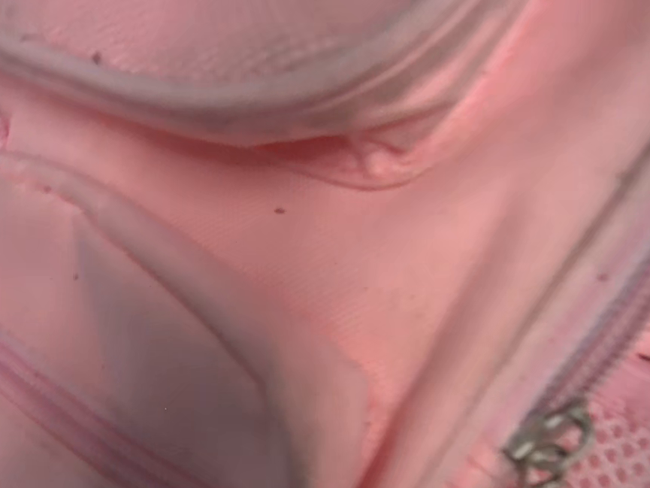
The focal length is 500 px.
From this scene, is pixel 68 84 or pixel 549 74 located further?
pixel 68 84

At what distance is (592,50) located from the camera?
82 millimetres

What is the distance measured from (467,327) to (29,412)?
0.329 ft

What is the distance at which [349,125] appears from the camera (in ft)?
0.275

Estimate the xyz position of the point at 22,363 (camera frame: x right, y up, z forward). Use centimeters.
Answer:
(-7.4, -2.7, 11.2)

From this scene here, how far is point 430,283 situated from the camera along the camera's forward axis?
8.1 cm

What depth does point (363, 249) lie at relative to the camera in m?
0.088

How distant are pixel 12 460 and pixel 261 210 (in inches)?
3.33

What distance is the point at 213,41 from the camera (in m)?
0.096

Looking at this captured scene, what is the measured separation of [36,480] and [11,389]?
22 mm

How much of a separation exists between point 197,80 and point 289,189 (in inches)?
0.94

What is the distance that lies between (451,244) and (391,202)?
13mm

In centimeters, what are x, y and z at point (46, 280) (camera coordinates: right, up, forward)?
(-6.6, -0.8, 11.3)

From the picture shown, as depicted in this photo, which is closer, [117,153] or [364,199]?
[364,199]

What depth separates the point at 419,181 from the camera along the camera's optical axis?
8.8 cm

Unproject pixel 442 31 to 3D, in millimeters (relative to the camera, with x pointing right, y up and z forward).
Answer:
(15, 26, 78)

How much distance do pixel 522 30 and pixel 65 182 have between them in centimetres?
9.3

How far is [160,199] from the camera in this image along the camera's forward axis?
0.363 feet

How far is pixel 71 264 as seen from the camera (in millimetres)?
109

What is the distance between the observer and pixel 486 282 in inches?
3.07
